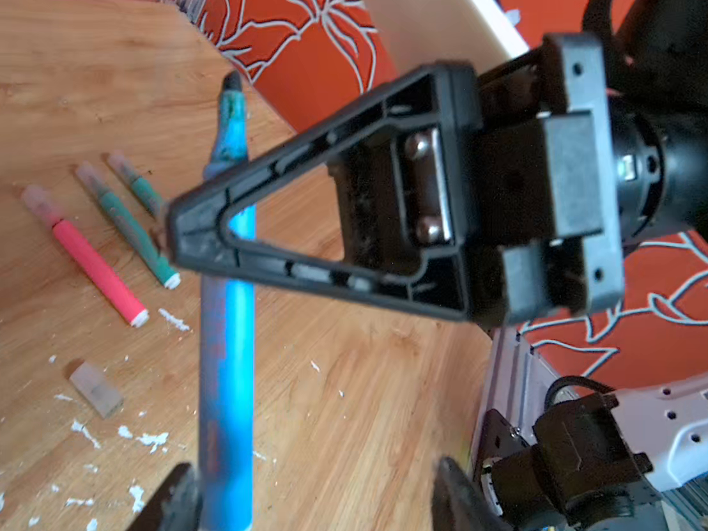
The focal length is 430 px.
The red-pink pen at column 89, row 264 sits 31.2 cm from the camera.
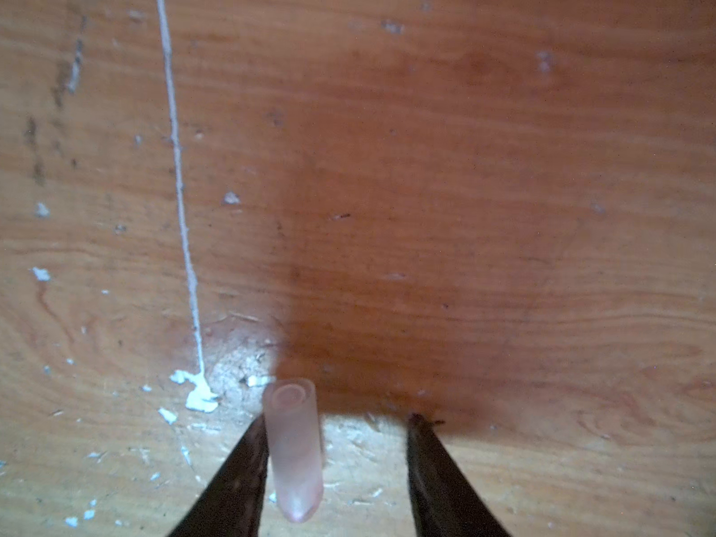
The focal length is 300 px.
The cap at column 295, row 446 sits 8.2 cm from the camera.
